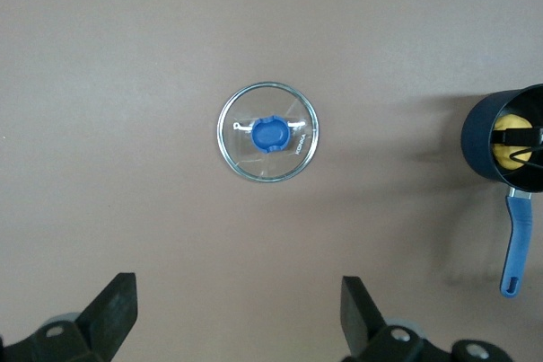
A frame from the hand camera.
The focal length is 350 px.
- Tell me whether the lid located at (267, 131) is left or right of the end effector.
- right
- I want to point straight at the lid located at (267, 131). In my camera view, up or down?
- up
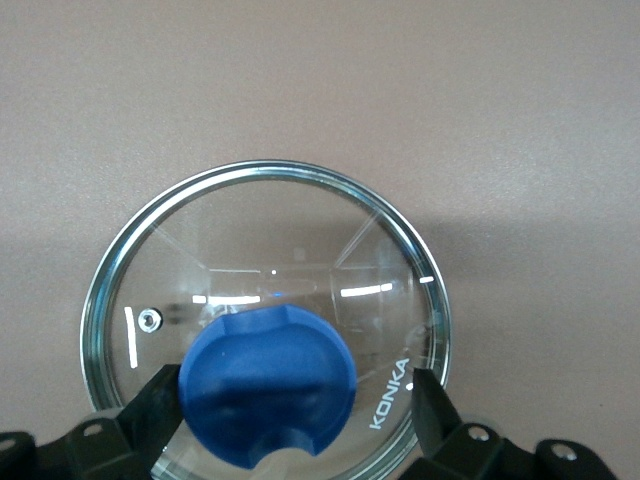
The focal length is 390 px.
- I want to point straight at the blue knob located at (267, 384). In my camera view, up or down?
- up
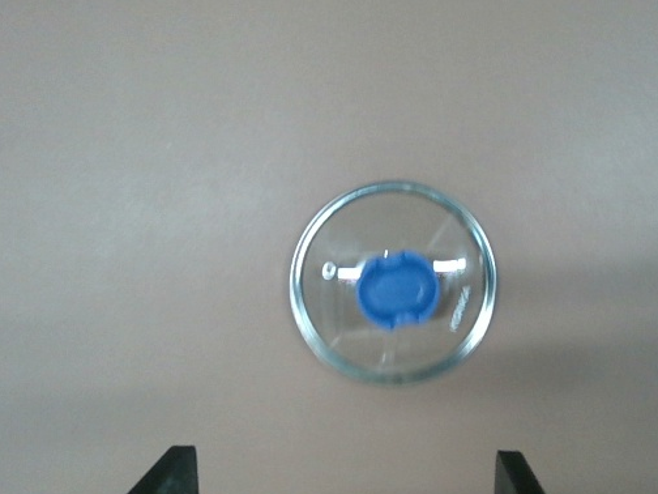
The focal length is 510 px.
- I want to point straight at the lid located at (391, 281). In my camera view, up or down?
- up
